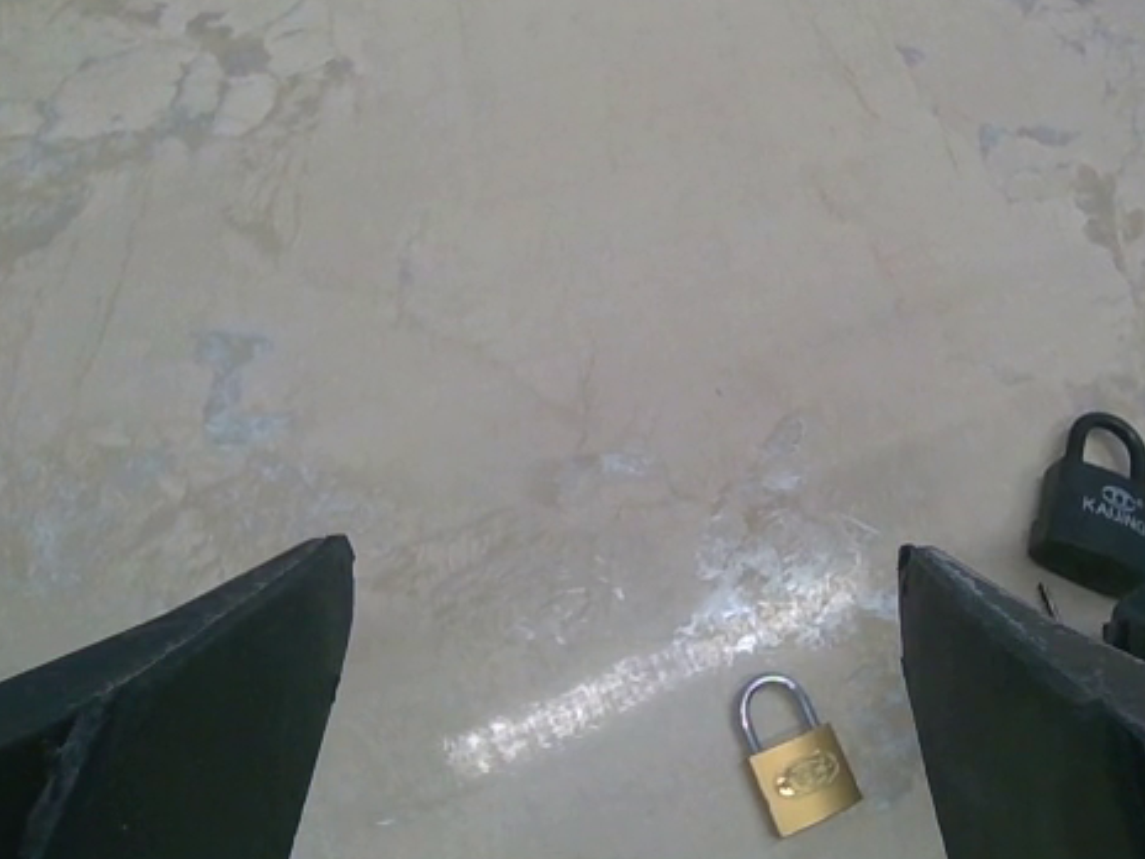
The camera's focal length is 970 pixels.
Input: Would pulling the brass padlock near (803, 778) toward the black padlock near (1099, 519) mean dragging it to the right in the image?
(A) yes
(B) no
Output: (A)
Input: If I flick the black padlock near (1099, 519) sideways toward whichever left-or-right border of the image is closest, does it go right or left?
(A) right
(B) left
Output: (A)
